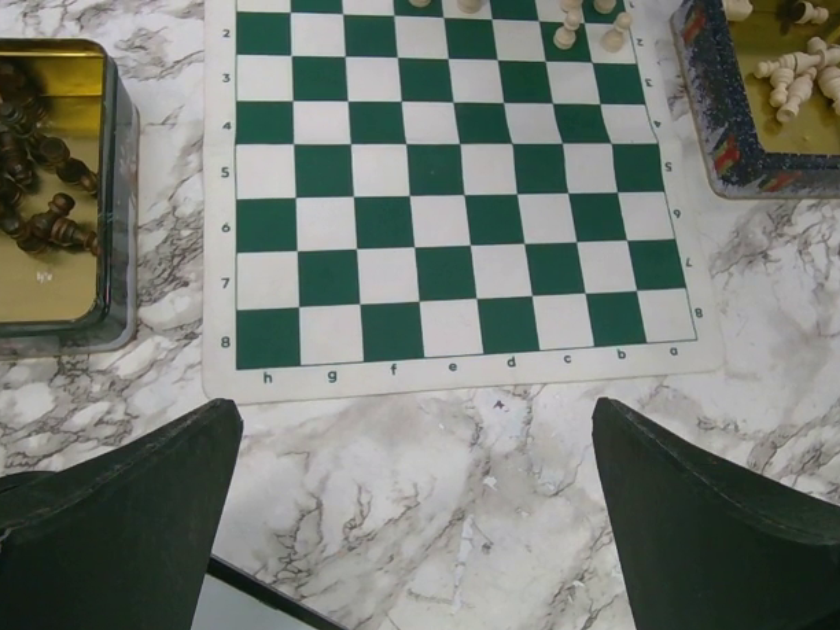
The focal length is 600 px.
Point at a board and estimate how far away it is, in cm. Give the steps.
Position in the image: (452, 247)
Edge pixels: (206, 201), (685, 201)
Apparent size = 685 - 206 = 479 px
Actual size ≈ 32.8 cm
Depth = focal length × actual size / apparent size = 600 × 32.8 / 479 = 41.1 cm
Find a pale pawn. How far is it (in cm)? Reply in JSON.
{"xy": [614, 37], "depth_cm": 45.3}
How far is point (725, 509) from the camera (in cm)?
8.0
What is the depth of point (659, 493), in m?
0.104
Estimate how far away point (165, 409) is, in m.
0.336
